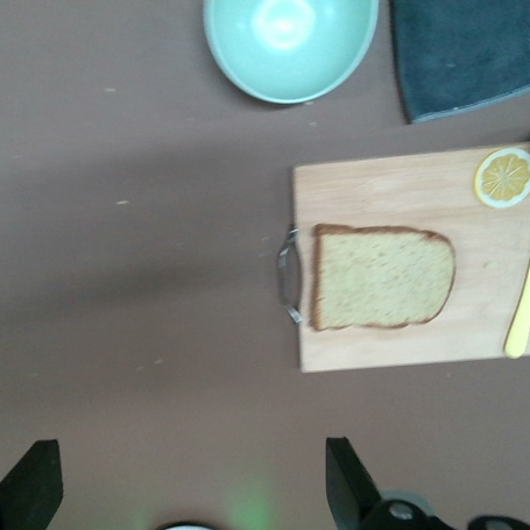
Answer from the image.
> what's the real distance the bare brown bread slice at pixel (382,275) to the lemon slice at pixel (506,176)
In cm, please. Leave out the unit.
15.0
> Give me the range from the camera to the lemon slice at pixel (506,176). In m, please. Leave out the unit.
0.437
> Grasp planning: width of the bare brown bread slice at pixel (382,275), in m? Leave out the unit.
0.151
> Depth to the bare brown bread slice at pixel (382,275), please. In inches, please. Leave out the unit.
19.0
